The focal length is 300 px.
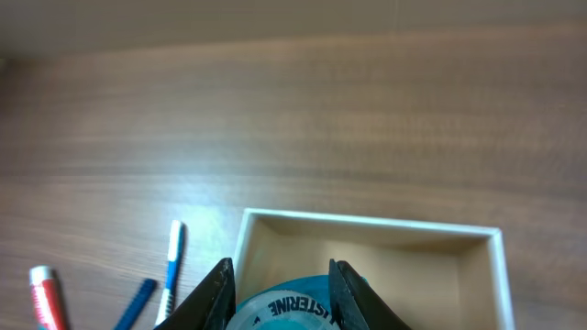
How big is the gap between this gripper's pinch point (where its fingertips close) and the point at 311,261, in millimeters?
233

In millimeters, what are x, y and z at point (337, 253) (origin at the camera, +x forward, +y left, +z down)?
(313, -50, 94)

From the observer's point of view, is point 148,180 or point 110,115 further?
point 110,115

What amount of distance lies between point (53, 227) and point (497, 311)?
526 millimetres

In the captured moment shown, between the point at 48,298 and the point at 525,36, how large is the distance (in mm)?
674

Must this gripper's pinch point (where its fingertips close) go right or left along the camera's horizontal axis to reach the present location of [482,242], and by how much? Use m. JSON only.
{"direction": "right", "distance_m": 0.141}

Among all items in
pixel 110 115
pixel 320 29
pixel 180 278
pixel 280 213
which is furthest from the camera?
pixel 110 115

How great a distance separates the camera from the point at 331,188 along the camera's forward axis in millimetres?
348

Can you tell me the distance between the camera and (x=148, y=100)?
48.5cm

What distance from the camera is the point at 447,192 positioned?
1.032ft

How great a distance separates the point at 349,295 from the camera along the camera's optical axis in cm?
7.0

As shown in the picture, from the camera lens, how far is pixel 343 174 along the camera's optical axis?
0.352m

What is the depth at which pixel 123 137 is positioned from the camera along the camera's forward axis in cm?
46.2

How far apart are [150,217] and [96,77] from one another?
0.328 meters

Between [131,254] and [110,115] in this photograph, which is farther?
[110,115]

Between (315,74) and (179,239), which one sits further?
(315,74)

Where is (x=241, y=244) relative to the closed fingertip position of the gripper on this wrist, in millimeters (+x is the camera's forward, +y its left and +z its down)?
(145, 39, 30)

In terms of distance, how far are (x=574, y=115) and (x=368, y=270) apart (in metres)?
0.277

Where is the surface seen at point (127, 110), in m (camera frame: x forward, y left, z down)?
(0.486, 0.267, -0.088)

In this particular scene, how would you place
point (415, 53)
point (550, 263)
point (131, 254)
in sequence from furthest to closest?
point (415, 53) → point (131, 254) → point (550, 263)

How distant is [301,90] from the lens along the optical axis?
418 mm

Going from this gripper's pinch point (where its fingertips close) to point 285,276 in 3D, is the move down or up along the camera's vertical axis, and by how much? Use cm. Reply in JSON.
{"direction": "down", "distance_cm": 8.5}

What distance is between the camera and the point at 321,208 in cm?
34.1

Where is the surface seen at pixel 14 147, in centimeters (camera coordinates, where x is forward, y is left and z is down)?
(51.9, 48.7, -3.0)

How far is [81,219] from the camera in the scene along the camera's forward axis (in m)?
0.416

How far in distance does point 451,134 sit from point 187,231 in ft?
1.101

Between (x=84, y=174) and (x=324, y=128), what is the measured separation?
0.369 metres
